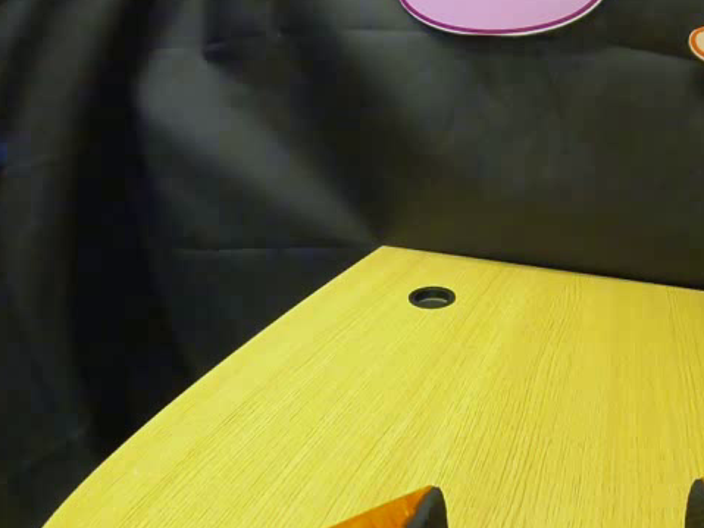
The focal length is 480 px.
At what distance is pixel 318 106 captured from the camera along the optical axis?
1.938 ft

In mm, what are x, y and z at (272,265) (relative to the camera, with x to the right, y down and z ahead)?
(-118, 1, 688)

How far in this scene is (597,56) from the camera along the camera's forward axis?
42.4cm

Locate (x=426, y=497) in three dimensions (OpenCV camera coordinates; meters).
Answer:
(0.017, 0.083, 0.132)

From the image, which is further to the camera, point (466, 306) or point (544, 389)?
point (466, 306)

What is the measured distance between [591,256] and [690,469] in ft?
1.170

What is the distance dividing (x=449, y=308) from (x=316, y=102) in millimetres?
344

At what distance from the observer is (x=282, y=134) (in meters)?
0.621

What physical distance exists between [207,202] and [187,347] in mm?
294

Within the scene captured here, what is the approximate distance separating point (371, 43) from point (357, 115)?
10.4cm

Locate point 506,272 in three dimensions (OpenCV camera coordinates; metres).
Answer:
(0.194, 0.012, 0.569)

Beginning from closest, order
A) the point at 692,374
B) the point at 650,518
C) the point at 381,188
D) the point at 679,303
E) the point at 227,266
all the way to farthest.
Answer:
1. the point at 650,518
2. the point at 692,374
3. the point at 679,303
4. the point at 381,188
5. the point at 227,266

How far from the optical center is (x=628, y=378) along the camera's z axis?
13.13 inches

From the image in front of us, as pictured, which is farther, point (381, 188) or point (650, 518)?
point (381, 188)

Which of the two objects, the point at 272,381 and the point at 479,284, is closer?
the point at 272,381

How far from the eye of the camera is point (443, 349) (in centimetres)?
41.5

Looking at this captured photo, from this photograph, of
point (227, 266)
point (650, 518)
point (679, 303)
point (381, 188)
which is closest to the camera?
point (650, 518)

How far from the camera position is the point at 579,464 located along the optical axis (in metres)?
0.255

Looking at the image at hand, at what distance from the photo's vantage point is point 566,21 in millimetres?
421

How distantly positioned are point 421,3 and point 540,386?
0.492 metres

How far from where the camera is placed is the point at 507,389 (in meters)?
0.348

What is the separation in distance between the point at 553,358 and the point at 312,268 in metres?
0.382

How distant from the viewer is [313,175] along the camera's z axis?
2.055ft
